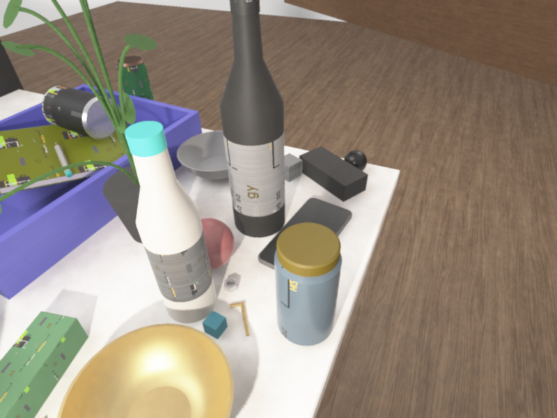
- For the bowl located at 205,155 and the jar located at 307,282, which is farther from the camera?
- The bowl
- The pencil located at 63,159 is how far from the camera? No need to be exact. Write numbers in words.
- Five hundred ninety-four millimetres
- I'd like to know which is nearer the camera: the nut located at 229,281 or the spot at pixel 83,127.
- The nut located at 229,281
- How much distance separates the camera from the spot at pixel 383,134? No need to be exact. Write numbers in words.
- Two thousand four hundred seventy-one millimetres
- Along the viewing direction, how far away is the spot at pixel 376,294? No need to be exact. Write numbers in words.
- One thousand four hundred ninety-nine millimetres
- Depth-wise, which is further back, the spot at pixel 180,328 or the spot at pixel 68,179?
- The spot at pixel 68,179
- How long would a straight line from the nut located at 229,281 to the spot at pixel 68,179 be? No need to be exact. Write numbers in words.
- Three hundred twenty-three millimetres
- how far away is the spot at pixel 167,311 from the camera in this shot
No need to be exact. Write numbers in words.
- Four hundred forty-two millimetres
